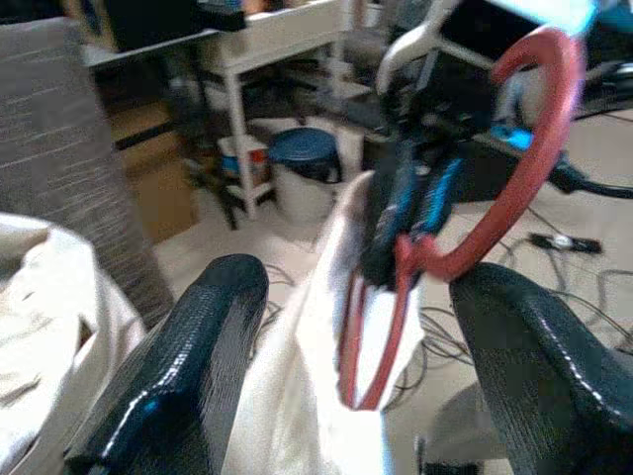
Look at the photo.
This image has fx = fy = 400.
Guess how far the surface at (497,230) is from the lens. Report lengths in inches. Just the number.
3.4
Distance from camera to the surface at (53,283): does it exceed 10 in? (Y/N)
Y
I want to know how far the surface at (460,426) is from the camera. Report lengths in inches. Just the number.
21.0
What distance is there between the surface at (53,283) and the surface at (460,426) in inches? Just the number.
20.6
I want to know how far the surface at (355,276) is from the surface at (52,328). Report lengths in inches. Just the number.
14.6
Tell me whether the surface at (1,49) is closer to the camera than the surface at (52,328). (Y/N)
N
